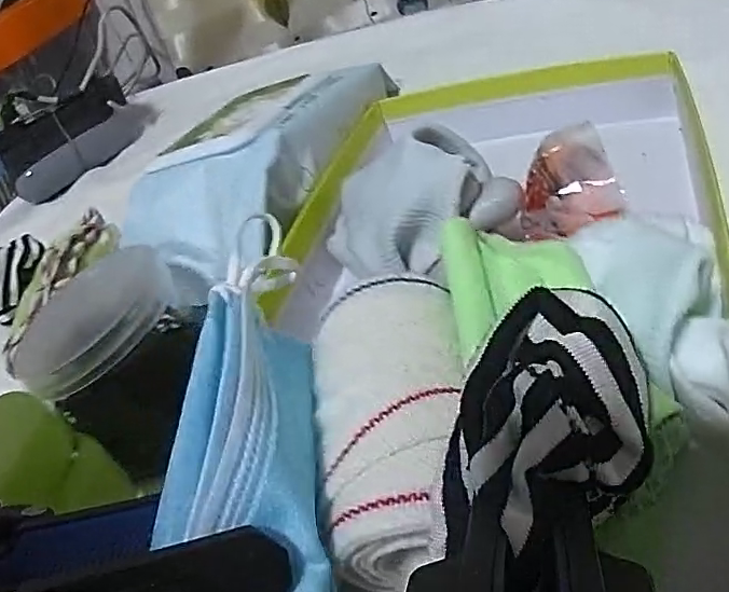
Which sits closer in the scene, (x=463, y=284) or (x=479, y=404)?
(x=479, y=404)

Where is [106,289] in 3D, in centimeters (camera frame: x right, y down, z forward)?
(-9.6, -0.3, 23.2)

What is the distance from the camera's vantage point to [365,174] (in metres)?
0.235

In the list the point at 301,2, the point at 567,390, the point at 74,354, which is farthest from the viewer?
the point at 301,2

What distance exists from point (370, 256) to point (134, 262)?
9.1 cm

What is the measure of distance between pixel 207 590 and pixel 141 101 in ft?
2.191

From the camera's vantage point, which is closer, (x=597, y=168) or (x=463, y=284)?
(x=463, y=284)

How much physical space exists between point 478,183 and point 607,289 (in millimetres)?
77

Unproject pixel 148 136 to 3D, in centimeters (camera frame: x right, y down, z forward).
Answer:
(-20.9, -14.9, 59.5)

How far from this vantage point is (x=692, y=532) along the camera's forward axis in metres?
0.137

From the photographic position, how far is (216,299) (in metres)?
0.162

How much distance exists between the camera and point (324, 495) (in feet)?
0.455

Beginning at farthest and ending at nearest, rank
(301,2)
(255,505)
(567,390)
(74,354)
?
(301,2), (74,354), (255,505), (567,390)

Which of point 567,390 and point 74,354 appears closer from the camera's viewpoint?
point 567,390

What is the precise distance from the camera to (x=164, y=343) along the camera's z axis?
0.222 meters

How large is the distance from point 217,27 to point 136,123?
19.3 centimetres

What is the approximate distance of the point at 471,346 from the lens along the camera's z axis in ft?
0.483

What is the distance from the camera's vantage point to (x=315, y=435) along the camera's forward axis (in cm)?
15.2

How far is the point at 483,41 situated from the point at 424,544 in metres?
0.409

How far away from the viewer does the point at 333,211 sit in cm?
28.3

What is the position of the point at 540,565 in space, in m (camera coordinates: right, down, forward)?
(0.028, 0.045, 0.101)

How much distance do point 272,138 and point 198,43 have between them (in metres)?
0.561

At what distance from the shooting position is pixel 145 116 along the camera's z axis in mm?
643
